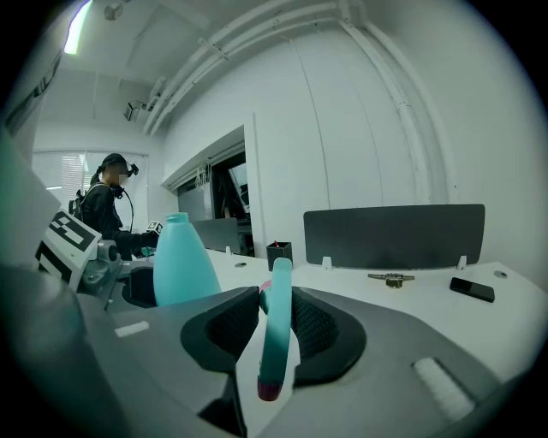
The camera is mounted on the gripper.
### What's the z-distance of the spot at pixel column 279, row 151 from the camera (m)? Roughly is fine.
approx. 0.79m

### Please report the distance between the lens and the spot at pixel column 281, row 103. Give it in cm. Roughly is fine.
approx. 73cm

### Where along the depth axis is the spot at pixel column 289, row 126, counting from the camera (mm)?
approx. 734mm

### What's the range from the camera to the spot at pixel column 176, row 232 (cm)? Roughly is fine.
approx. 11cm

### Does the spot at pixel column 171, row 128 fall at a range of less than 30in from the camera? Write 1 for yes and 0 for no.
0

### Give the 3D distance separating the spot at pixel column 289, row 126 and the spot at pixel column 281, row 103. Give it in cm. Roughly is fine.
approx. 22cm

